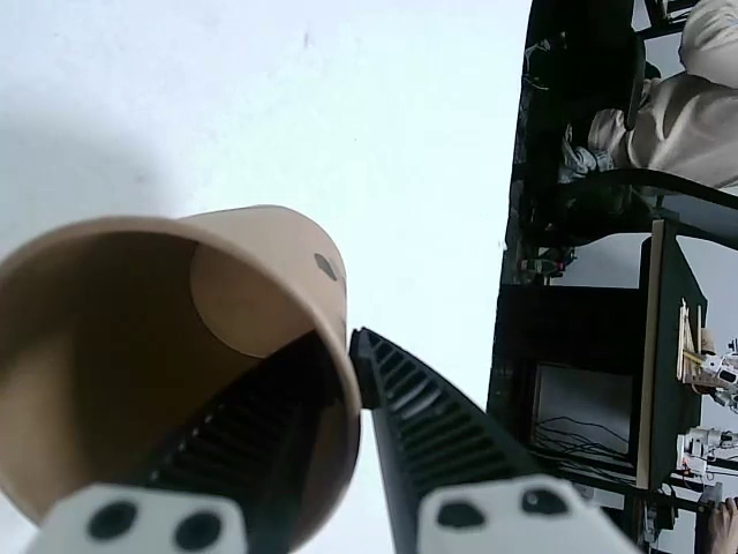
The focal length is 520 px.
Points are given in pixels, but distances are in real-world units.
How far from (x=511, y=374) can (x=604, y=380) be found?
277 mm

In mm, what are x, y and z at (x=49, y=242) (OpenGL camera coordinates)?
(-64, 7, -101)

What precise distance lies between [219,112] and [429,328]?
184 mm

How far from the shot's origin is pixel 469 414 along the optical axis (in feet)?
0.329

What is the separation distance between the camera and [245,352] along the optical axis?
189mm

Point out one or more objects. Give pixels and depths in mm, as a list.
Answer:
- pinched cup (149, 335): 159 mm

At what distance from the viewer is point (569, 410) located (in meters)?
1.490

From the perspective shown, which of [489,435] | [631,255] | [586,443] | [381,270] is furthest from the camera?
[631,255]

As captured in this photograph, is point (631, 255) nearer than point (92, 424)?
No

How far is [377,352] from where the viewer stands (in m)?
0.123

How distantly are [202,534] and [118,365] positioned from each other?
0.281 ft

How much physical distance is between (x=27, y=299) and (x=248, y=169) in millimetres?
124

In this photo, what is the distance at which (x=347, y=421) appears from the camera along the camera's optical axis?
0.113 m

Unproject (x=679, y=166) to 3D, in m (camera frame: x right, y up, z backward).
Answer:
(0.645, 0.239, -1.127)

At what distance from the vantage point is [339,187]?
10.49 inches

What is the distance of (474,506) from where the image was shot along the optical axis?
77 millimetres

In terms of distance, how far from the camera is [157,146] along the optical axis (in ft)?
0.622

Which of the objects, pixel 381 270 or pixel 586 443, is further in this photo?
pixel 586 443
